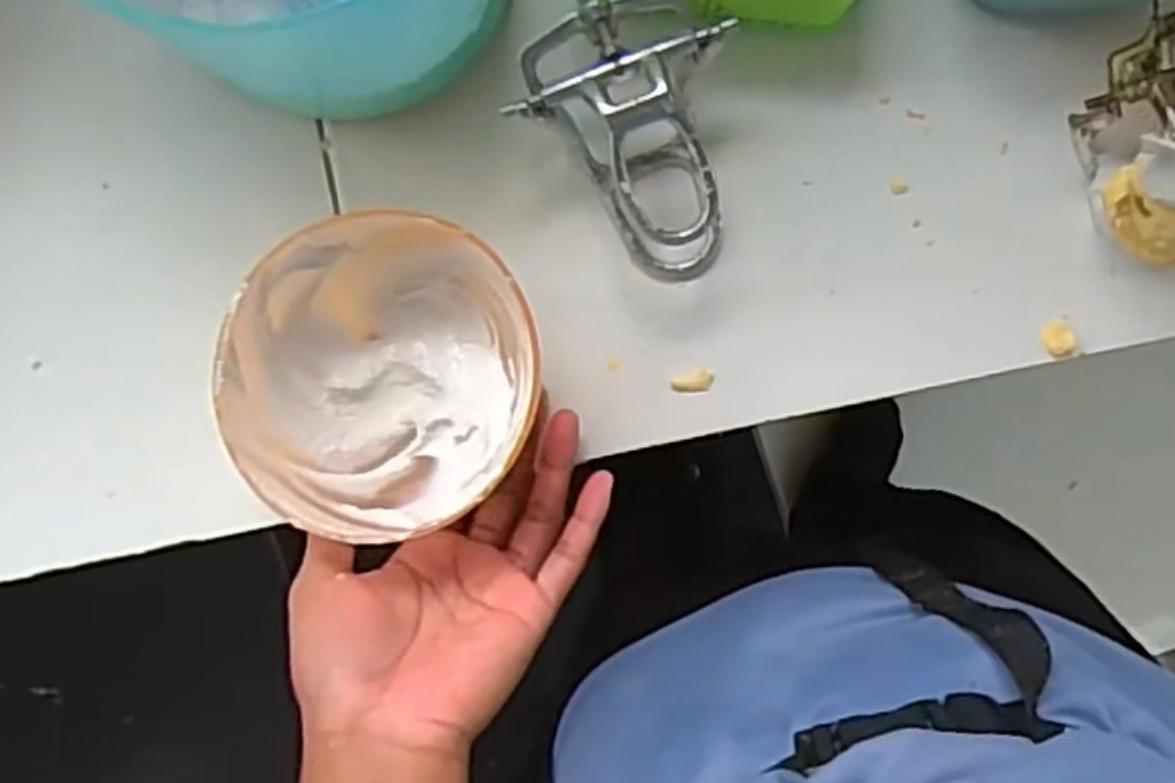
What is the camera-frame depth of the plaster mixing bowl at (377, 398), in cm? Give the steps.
Edges: (377, 208), (377, 546)
True size parallel to the image plane: about 13.7 cm
Size in the image = 546 - 208 = 338 px
Focal length: about 1050 px
Depth = focal length * true size / size in the image = 1050 * 13.7 / 338 = 42.6 cm
